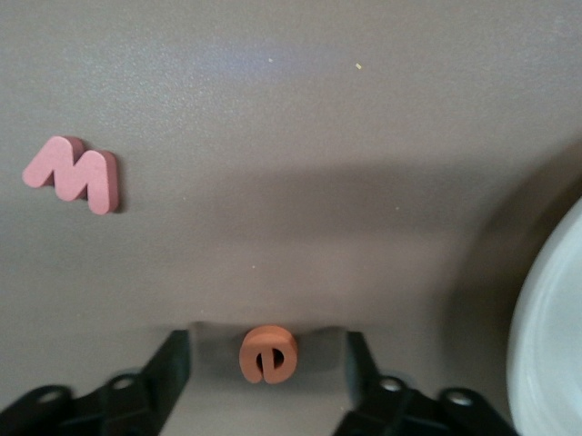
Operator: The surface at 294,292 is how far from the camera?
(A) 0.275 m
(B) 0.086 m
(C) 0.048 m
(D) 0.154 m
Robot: (D) 0.154 m
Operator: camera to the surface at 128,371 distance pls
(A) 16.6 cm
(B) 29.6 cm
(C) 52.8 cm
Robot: (A) 16.6 cm
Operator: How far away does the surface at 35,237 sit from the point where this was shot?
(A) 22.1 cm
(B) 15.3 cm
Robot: (B) 15.3 cm
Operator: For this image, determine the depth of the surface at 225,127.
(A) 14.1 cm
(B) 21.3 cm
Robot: (A) 14.1 cm
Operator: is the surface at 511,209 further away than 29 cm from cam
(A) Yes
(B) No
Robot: (B) No
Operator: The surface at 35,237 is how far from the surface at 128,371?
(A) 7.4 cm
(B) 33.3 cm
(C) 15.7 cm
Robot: (A) 7.4 cm
